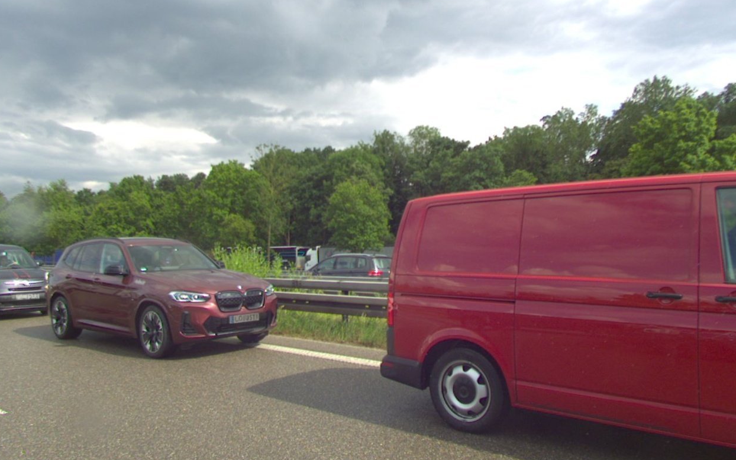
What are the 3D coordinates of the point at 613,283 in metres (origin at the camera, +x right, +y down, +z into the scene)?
(1.61, 0.34, 3.95)

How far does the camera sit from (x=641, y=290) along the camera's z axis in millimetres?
3833

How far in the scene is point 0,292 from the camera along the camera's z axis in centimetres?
1224

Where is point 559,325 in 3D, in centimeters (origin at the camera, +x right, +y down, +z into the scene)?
(131, 63, 409)

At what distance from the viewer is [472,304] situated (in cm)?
460

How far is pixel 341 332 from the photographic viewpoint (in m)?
9.36

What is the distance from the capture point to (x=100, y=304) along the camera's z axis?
8.73 m

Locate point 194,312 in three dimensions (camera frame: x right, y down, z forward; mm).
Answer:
(-2242, 1031, 7528)

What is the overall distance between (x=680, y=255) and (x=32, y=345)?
934 cm

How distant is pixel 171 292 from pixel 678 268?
19.7 feet

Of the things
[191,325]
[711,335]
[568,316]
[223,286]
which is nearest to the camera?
[711,335]

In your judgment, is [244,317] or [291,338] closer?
[244,317]

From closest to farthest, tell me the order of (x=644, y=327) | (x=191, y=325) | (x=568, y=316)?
(x=644, y=327) < (x=568, y=316) < (x=191, y=325)

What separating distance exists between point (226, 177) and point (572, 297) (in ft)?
192

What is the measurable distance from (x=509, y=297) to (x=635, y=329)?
880 mm

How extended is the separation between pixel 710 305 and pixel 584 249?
841mm

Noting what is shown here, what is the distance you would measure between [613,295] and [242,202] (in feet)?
189

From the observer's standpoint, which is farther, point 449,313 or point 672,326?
point 449,313

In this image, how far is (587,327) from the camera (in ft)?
13.1

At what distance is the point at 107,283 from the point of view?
867cm

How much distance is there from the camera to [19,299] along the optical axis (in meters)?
12.5

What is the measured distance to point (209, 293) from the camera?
7765mm
